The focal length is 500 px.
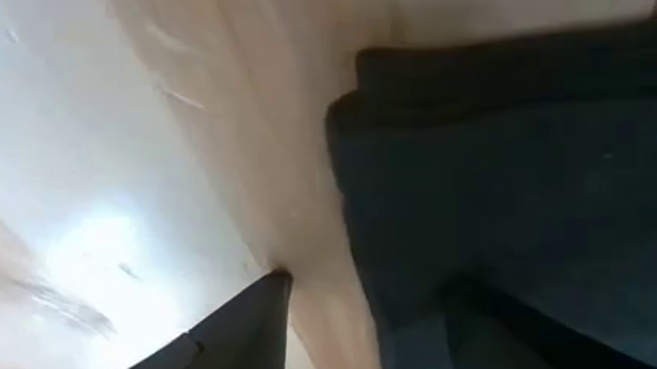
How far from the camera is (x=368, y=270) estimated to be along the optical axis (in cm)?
9.6

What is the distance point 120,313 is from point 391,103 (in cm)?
7.9

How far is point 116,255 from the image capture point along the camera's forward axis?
0.095 metres

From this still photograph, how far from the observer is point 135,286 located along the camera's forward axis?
0.102 metres

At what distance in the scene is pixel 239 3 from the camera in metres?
0.061

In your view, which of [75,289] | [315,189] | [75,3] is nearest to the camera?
[75,3]

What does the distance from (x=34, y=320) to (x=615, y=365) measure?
0.116 meters

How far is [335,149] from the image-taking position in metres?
0.075

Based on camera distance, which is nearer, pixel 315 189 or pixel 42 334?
pixel 315 189

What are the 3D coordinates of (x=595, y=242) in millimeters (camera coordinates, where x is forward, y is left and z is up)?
(87, -46, -10)

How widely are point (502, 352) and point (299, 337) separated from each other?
51mm

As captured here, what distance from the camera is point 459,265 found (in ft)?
0.305

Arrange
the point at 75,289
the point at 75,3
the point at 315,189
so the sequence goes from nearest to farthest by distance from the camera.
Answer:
the point at 75,3 → the point at 315,189 → the point at 75,289

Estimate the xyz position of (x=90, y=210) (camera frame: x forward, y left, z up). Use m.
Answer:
(0.087, 0.042, -0.004)

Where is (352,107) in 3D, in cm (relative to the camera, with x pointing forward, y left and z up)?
(7.1, -0.3, 1.1)

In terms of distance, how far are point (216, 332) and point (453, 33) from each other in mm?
53

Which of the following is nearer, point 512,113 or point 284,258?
point 512,113

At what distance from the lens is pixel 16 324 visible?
11.5cm

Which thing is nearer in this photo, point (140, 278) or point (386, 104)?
point (386, 104)

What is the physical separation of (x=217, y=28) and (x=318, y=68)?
14mm

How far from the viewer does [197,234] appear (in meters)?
0.091

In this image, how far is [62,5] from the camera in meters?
0.062

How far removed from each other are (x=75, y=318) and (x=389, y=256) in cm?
7.4
